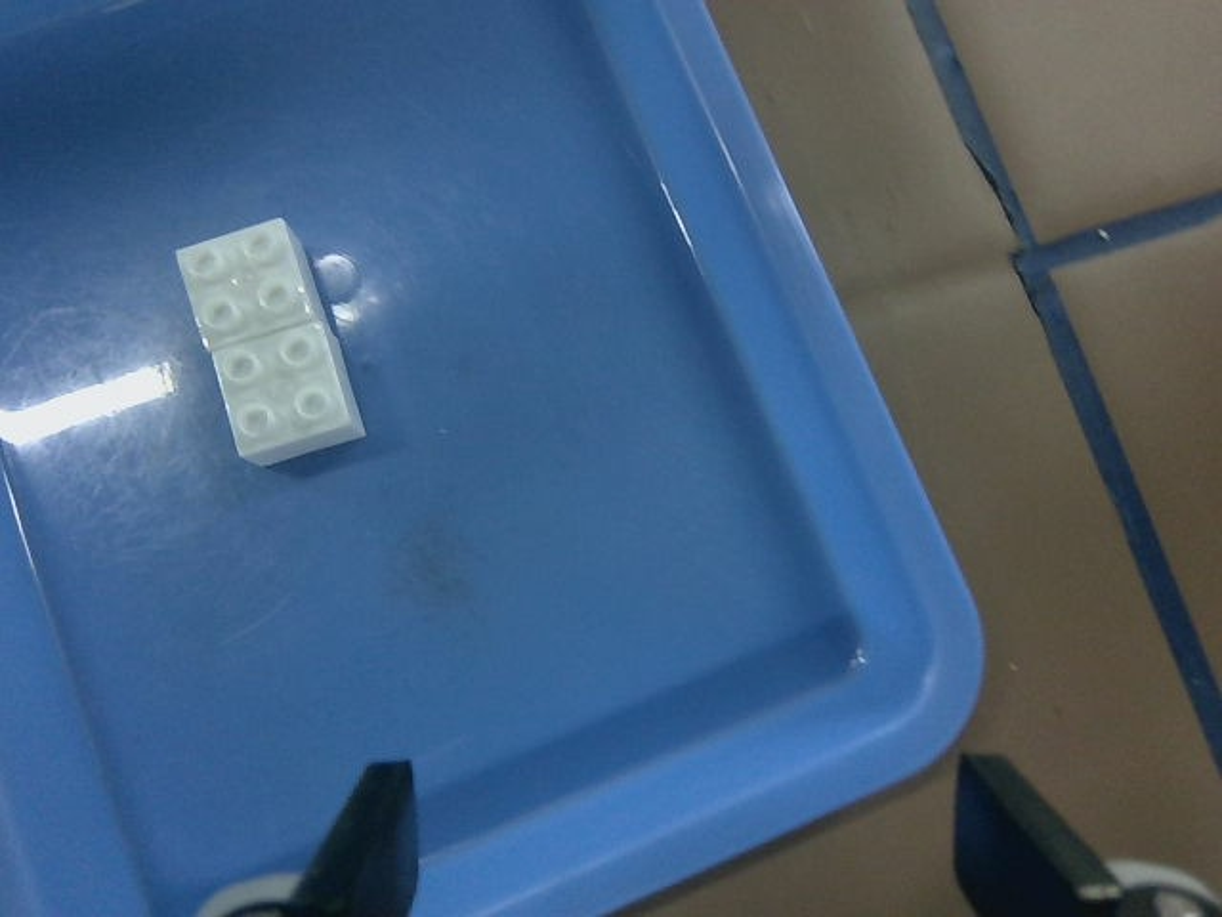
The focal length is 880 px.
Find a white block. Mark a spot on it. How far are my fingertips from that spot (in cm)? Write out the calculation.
Where the fingertips would meet: at (682, 784), depth ≈ 16.0 cm
White block: at (287, 390), depth ≈ 24.6 cm
Forward = object depth − fingertip depth = 24.6 − 16.0 = 8.6 cm
Right of the fingertips ≈ -10.4 cm
Down from the fingertips ≈ -7.7 cm
Total distance = √(forward² + right² + down²) = √(8.6² + (-10.4)² + (-7.7)²) = 15.5 cm
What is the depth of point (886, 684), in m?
0.250
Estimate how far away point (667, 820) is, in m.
0.232
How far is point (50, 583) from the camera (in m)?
0.252
